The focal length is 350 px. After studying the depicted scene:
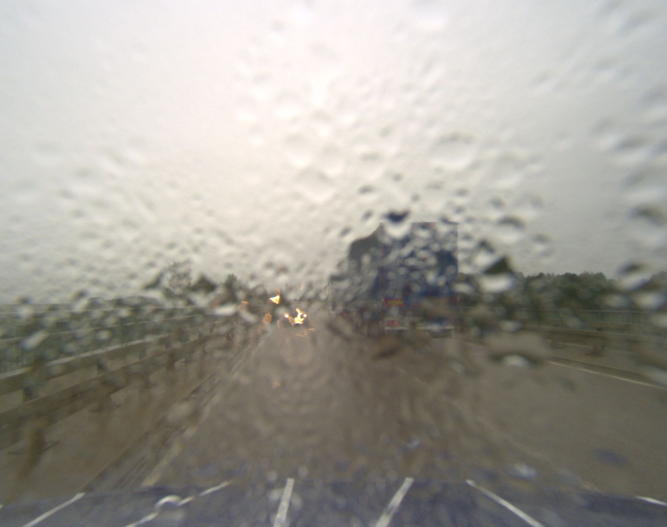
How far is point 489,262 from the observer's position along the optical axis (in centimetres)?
1078

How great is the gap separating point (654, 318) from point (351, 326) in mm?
11044

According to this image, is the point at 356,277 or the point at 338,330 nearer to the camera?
the point at 356,277

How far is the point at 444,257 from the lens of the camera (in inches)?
423

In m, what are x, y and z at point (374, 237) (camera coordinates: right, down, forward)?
(1.34, -0.86, 12.65)

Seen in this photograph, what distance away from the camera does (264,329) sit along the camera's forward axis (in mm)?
20397

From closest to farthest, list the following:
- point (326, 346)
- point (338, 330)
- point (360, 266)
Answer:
point (326, 346)
point (360, 266)
point (338, 330)

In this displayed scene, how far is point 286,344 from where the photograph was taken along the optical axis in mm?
13381

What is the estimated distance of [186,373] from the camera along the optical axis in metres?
7.38

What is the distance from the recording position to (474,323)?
16.2 meters

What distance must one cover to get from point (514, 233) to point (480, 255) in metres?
1.03

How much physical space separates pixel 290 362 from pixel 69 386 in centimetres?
616

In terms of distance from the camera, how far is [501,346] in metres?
11.5

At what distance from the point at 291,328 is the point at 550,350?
14081mm

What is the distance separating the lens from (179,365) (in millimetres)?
6583

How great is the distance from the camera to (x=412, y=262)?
1061cm

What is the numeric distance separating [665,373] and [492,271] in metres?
4.27

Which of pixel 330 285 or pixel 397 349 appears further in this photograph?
pixel 330 285

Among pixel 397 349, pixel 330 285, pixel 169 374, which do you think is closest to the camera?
pixel 169 374

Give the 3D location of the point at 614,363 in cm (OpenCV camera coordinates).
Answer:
(629, 232, 860)

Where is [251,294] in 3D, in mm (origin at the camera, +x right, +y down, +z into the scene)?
(-15697, 5799, 64436)

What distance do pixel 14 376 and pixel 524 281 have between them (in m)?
12.1

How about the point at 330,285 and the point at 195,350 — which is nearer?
the point at 195,350
